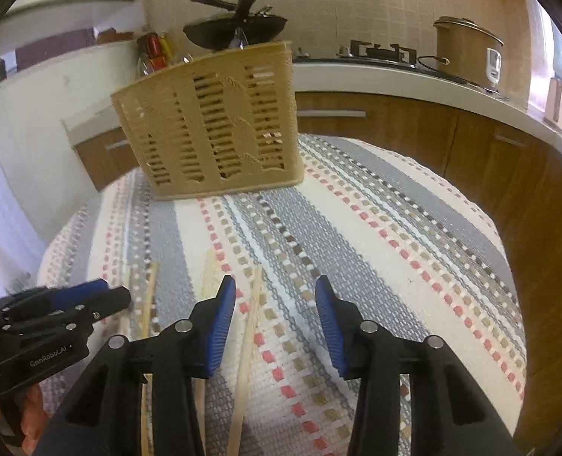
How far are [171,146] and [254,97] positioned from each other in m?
0.10

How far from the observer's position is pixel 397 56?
0.45 meters

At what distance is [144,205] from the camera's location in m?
0.25

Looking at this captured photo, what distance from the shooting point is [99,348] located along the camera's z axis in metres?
0.12

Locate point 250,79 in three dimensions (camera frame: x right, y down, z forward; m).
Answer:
(-0.025, -0.121, 0.158)

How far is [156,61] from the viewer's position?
2.020ft

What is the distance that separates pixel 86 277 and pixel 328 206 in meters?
0.26

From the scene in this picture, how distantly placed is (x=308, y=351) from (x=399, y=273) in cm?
8.5

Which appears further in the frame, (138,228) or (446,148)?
(446,148)

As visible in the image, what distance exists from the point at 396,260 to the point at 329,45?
3.046ft

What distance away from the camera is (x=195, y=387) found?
11.0 centimetres

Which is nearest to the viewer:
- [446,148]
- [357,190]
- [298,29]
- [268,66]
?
[268,66]

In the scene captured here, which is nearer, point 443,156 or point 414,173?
point 414,173

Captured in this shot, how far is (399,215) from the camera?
192mm

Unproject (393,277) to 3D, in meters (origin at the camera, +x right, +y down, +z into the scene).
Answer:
(0.081, 0.036, 0.151)

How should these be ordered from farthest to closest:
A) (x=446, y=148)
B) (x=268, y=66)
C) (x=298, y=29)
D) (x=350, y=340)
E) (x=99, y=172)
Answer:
1. (x=298, y=29)
2. (x=99, y=172)
3. (x=446, y=148)
4. (x=268, y=66)
5. (x=350, y=340)

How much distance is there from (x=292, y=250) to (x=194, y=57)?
1010 millimetres

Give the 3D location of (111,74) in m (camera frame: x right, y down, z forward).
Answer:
(-0.598, -0.545, 0.513)

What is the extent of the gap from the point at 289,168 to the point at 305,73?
23.1cm

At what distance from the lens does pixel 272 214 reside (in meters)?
0.21

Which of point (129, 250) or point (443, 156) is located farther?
point (443, 156)

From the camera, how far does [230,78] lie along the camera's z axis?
156mm

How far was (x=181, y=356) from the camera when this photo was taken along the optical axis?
0.201 feet
